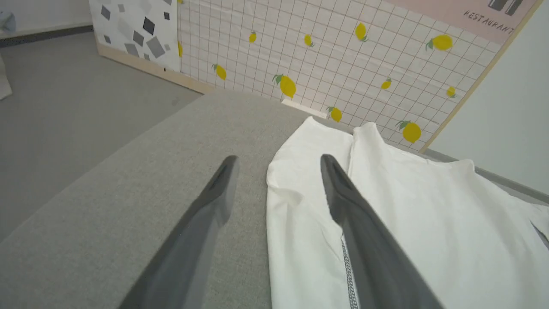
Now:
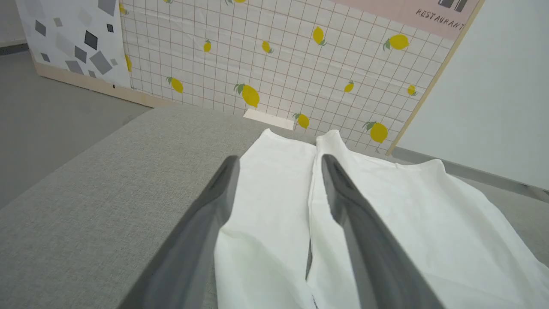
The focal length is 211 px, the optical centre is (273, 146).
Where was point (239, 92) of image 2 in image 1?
[277, 82]
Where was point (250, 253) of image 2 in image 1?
[294, 206]
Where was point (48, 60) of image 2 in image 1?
[109, 42]
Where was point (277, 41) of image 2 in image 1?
[319, 36]
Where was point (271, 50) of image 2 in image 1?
[312, 44]
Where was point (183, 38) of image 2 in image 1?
[231, 28]
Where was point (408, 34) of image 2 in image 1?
[454, 35]
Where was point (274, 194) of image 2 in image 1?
[314, 167]
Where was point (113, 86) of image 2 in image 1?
[164, 69]
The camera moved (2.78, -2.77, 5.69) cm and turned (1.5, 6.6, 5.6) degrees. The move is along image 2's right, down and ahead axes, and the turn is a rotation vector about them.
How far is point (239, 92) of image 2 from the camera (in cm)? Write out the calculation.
In image 1: (277, 82)
Lens distortion: small
With the camera's turn undone = (277, 82) rotated by (-1.5, -6.6, -5.6) degrees = (247, 89)
Parallax in x = 247 − 239 = 8 px, too small to triangulate
Depth by eye ≈ 94.8 cm
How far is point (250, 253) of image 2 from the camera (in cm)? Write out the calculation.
In image 1: (294, 206)
Lens distortion: small
With the camera's turn undone = (294, 206) rotated by (-1.5, -6.6, -5.6) degrees = (276, 210)
Parallax in y = 210 − 253 = -43 px
Pixels from centre = 210 − 146 = 64 px
Depth = (focal length × move down − pixels from centre × move ahead) ÷ parallax = (211 × (-2.77) − 64 × 5.69) ÷ (-43) = (-584.47 − 364.16) ÷ (-43) = -948.63 ÷ (-43) = 22.1 cm
